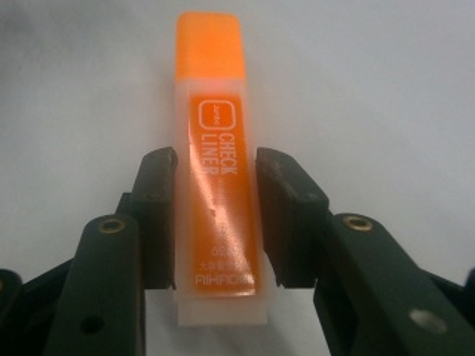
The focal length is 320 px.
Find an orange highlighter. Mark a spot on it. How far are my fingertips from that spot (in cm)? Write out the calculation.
Where the fingertips would meet: at (218, 196), depth: about 11.2 cm
Orange highlighter: at (220, 300), depth: about 7.6 cm
Ahead = object depth - fingertip depth = 7.6 - 11.2 = -3.6 cm
Right of the fingertips: about -0.2 cm
Down from the fingertips: about 2.2 cm
Straight-line distance = sqrt(ahead^2 + right^2 + down^2) = sqrt((-3.6)^2 + (-0.2)^2 + 2.2^2) = 4.2 cm
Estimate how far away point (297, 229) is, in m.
0.072
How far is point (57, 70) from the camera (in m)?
0.155
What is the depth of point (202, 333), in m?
0.100
